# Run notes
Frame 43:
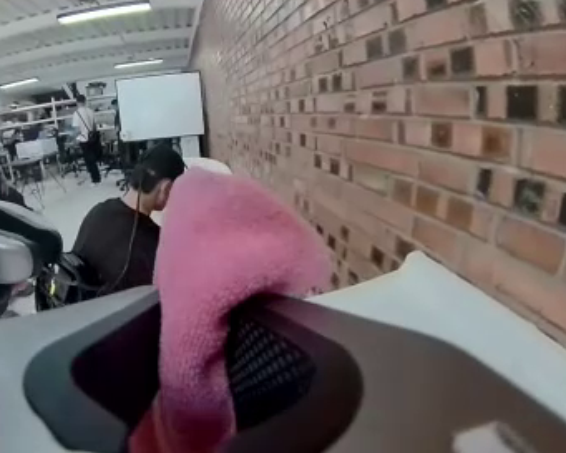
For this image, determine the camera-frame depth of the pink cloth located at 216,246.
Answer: 0.083 m
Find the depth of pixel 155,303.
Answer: 0.084 m
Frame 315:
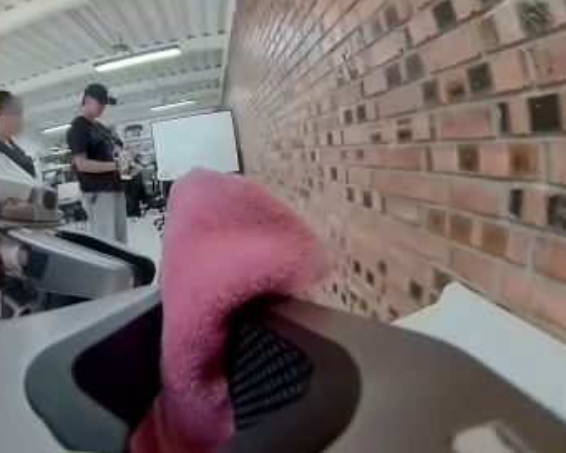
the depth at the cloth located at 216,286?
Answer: 0.077 m
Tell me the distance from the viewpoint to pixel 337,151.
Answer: 0.860 m
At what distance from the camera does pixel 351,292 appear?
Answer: 0.977 m
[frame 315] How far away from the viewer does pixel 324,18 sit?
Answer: 0.649 m
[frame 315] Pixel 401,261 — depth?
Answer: 0.667 m
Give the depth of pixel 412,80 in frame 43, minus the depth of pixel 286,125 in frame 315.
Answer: -0.868 m
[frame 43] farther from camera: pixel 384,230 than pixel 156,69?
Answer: no
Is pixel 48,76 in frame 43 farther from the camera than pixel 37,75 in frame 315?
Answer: yes
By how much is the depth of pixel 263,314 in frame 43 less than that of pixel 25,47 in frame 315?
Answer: 1.389 m
